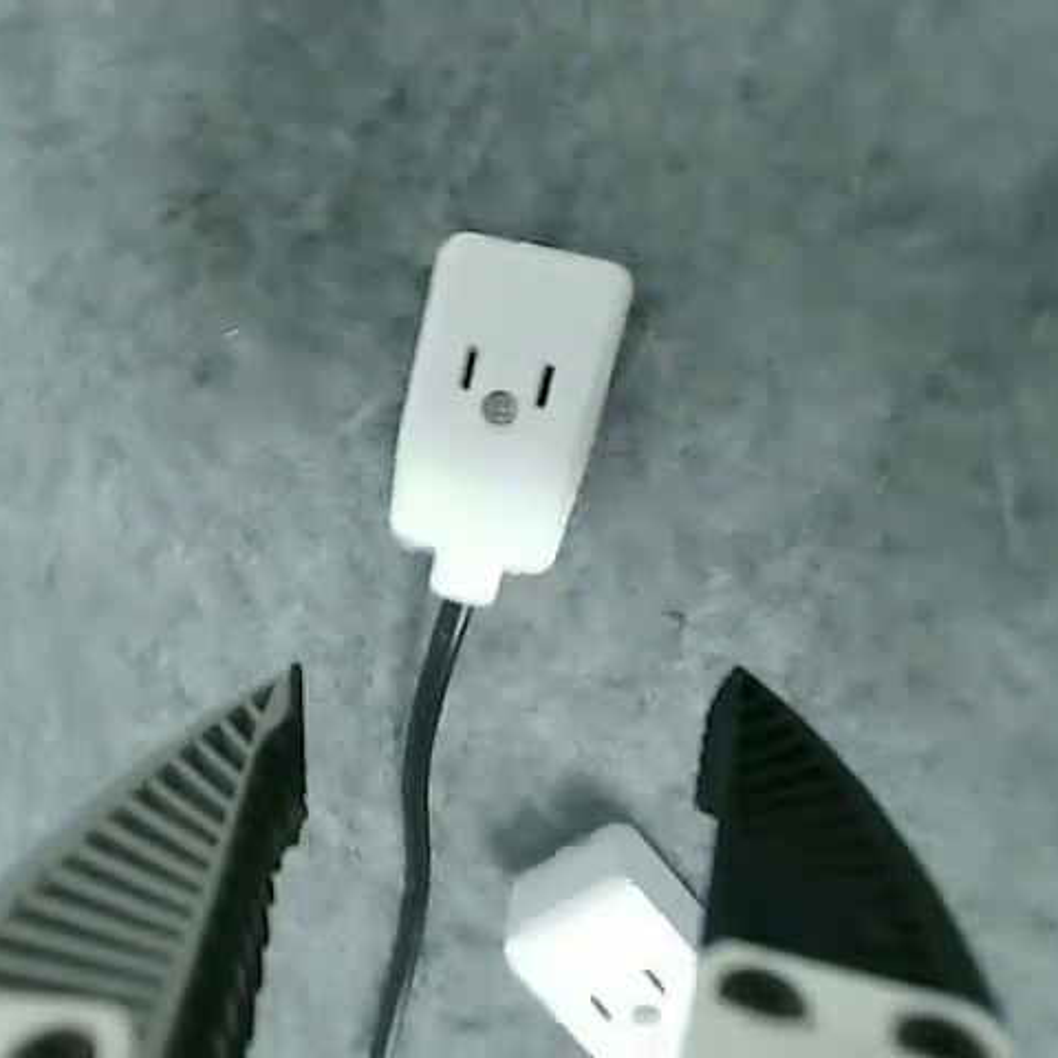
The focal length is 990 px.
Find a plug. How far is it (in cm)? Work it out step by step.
Pixel: (525, 320)
Endpoints: (452, 600), (541, 247)
Size in pixels = sqrt((541 - 452)**2 + (600 - 247)**2) = 364 px
Real size ~ 6.0 cm
Distance from the camera = focal length * real size / size in pixels = 990 * 6.0 / 364 = 16.3 cm
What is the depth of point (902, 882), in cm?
8.6
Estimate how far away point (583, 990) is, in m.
0.194
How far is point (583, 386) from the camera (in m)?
0.153
